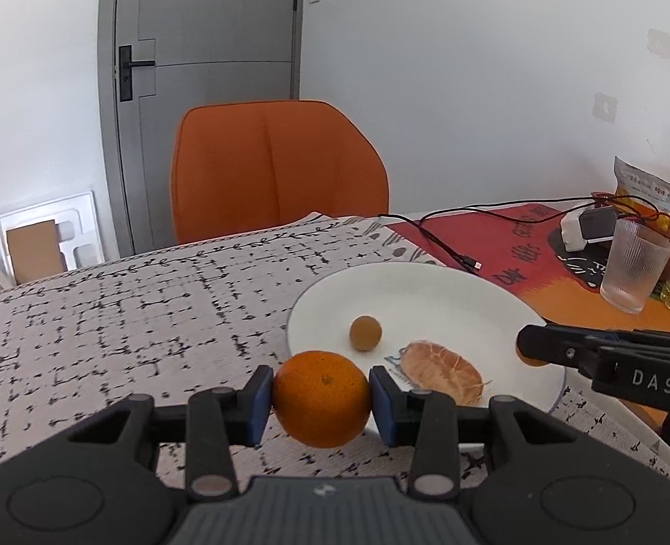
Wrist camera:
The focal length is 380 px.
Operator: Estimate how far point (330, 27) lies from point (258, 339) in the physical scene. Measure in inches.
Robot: I get 57.6 in.
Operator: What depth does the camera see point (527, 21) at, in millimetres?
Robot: Looks like 660 mm.
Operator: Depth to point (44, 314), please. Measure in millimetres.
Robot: Point (44, 314) sits about 299 mm away.
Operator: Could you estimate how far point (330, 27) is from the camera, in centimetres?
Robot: 131.6 cm, roughly.
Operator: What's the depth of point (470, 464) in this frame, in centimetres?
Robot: The depth is 20.3 cm.
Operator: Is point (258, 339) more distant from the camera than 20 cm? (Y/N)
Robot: Y
